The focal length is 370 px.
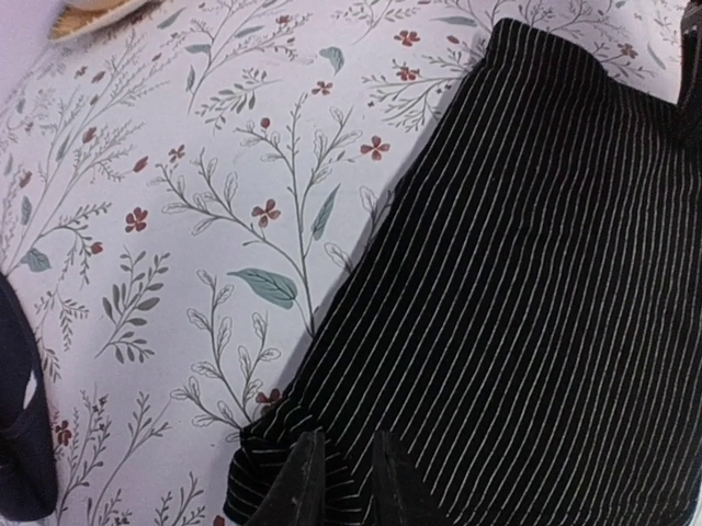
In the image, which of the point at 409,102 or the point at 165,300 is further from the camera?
the point at 409,102

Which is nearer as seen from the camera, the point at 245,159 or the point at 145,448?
the point at 145,448

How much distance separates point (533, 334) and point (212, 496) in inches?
5.95

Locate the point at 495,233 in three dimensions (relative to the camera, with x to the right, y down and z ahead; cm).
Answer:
(6.1, -1.0, 14.6)

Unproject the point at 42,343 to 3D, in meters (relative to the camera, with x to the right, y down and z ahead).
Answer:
(-0.182, 0.051, 0.167)

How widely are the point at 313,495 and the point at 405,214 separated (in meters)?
0.115

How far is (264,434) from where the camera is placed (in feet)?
0.418

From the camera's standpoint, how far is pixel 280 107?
0.198 metres

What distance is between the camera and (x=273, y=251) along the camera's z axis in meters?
0.168

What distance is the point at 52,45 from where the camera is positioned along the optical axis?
29.9 cm

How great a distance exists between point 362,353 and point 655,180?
17.2cm

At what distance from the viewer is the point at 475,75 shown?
0.173 m

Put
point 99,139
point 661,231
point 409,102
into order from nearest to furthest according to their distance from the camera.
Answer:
point 661,231, point 409,102, point 99,139

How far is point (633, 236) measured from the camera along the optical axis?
0.460ft

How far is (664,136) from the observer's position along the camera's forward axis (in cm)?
15.1

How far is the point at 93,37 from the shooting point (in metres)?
0.278

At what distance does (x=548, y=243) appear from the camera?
143 millimetres

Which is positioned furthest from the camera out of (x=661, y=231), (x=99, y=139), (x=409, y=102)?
(x=99, y=139)

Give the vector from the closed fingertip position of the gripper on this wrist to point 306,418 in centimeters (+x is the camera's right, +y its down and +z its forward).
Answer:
(-1.6, 0.8, 3.7)

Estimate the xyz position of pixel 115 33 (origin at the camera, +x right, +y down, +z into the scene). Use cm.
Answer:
(-22.6, -21.8, 27.0)

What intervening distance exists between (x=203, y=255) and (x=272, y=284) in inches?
1.57

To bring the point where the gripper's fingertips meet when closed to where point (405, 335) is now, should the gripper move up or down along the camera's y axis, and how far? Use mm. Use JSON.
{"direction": "up", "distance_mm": 22}

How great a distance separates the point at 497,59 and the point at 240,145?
148mm

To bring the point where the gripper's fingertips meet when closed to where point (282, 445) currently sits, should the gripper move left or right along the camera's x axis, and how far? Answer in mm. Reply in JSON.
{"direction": "left", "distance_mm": 25}

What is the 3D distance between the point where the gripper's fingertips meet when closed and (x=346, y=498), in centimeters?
4.6

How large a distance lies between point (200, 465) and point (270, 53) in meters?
0.240

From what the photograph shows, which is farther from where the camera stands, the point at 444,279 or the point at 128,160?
the point at 128,160
